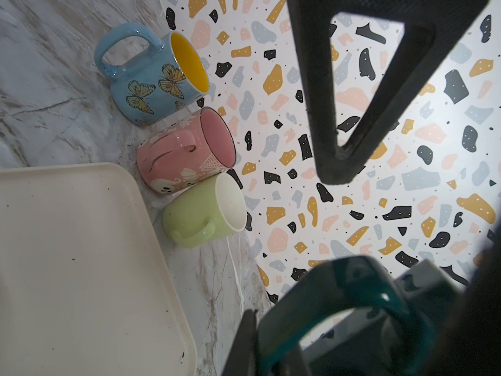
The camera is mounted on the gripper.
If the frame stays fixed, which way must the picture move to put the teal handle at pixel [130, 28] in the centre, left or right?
right
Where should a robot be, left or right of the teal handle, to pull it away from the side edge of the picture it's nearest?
right
